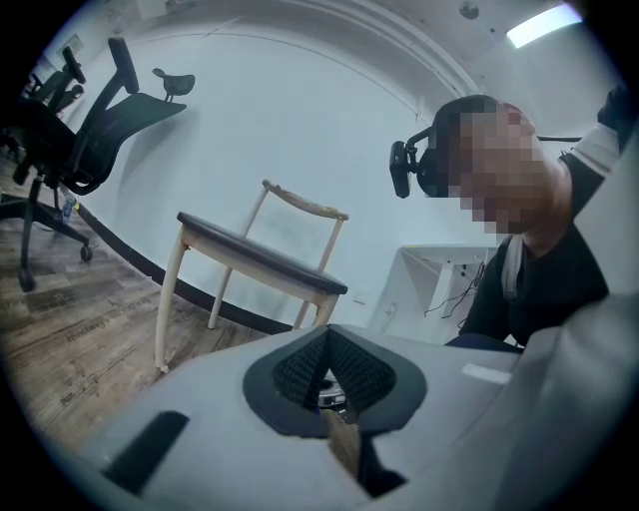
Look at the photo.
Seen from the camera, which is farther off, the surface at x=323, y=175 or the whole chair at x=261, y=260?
the surface at x=323, y=175
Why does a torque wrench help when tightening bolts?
It lets you tighten a bolt to a set torque, so it is neither too loose nor too tight.
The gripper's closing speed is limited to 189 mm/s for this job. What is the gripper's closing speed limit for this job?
189 mm/s
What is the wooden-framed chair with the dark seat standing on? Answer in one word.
Floor
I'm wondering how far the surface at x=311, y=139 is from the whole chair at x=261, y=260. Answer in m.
roughly 0.876 m
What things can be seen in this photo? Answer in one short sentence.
There is a person wearing a headset, a wooden chair with a dark seat, a black office chair, a ceiling light and a wood-look floor.
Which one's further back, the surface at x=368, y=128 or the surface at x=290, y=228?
the surface at x=368, y=128
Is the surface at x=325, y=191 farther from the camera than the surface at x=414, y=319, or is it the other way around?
the surface at x=414, y=319
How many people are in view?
One person
